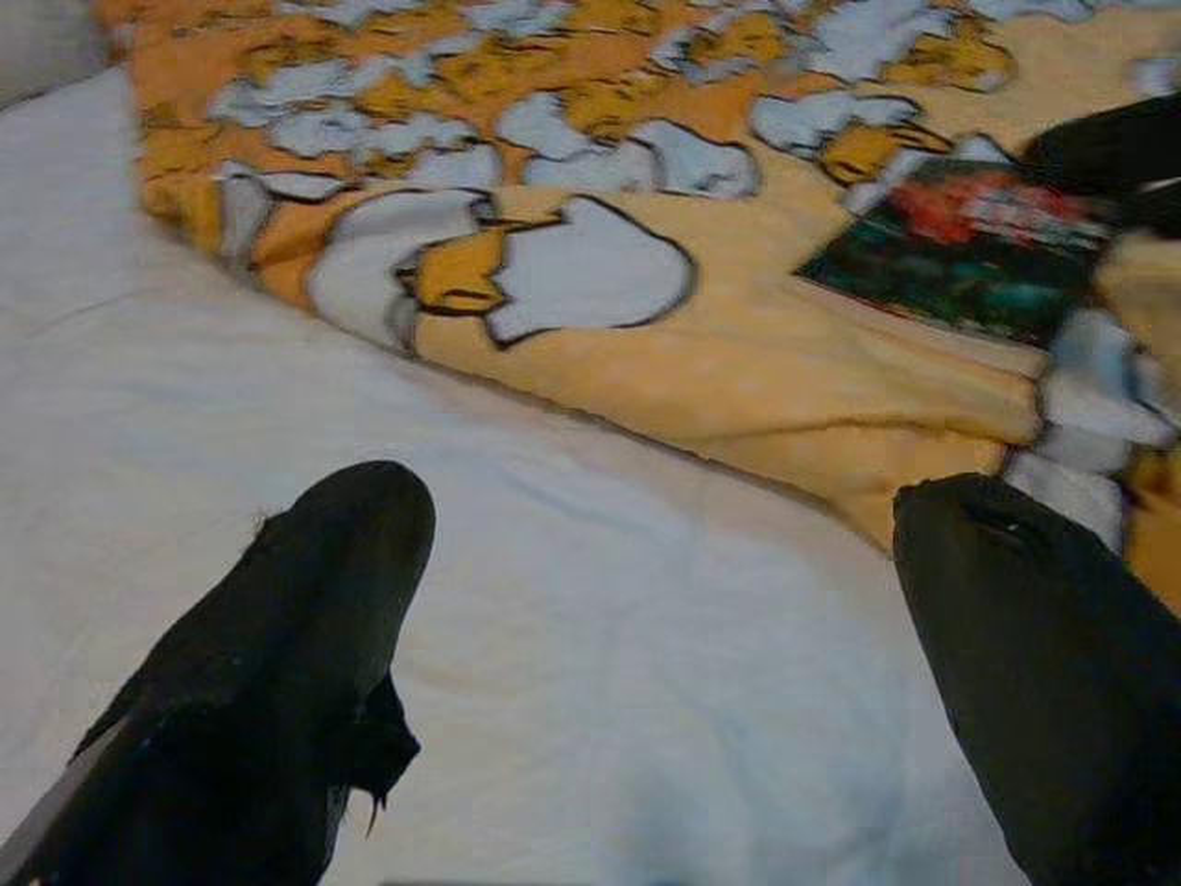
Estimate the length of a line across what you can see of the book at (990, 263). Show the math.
Physical size ≈ 13.2 cm
Opposite edges: (861, 218), (1087, 297)
Size in the image = sqrt((1087 - 861)^2 + (297 - 218)^2) = 239 px
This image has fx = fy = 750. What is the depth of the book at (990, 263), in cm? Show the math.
Distance from the camera = focal length * physical size / size in the image = 750 * 13.2 / 239 = 41.4 cm
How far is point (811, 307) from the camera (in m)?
0.39
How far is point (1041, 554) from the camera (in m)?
0.07
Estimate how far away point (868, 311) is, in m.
0.39
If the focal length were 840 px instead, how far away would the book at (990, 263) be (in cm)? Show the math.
Distance from the camera = focal length * physical size / size in the image = 840 * 13.2 / 239 = 46.4 cm
